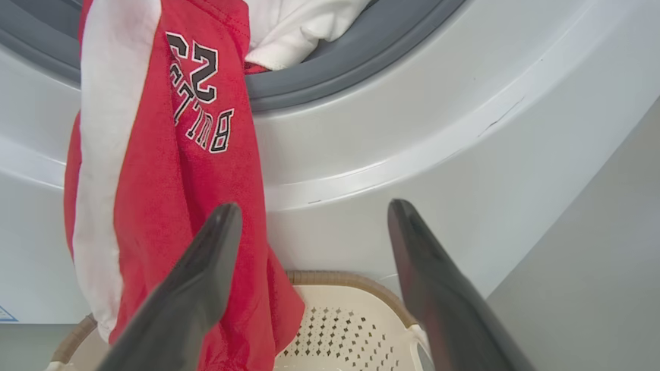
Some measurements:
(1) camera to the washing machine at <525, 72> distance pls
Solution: I'd estimate 21.8 centimetres.
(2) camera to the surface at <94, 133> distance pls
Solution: I'd estimate 19.0 centimetres.
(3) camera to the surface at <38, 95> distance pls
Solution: I'd estimate 21.3 centimetres.
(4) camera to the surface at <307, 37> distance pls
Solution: I'd estimate 21.4 centimetres.
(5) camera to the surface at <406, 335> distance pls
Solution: I'd estimate 31.4 centimetres.
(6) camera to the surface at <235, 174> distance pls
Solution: I'd estimate 21.7 centimetres.
